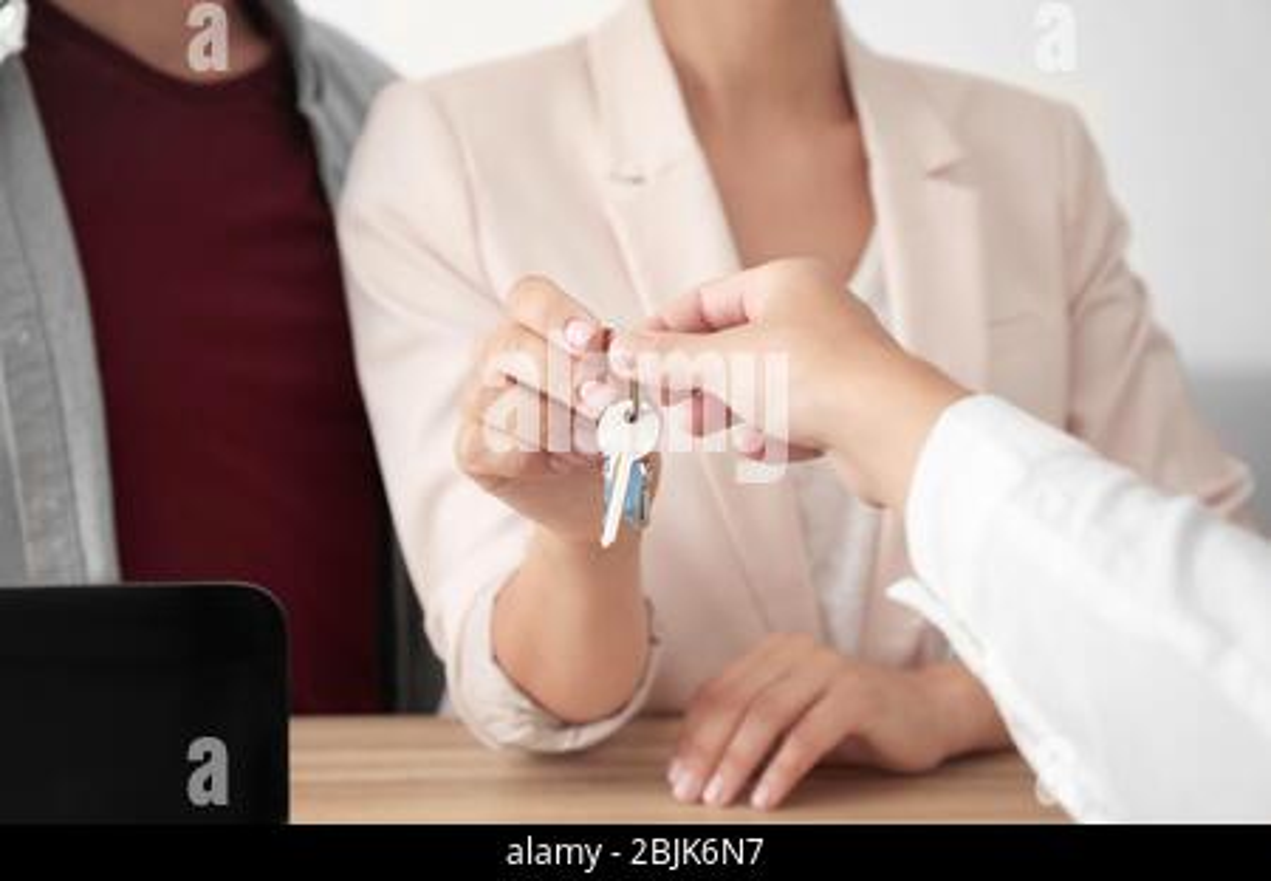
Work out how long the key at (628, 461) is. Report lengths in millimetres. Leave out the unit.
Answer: 60
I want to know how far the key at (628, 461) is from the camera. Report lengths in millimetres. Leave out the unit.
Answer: 1075
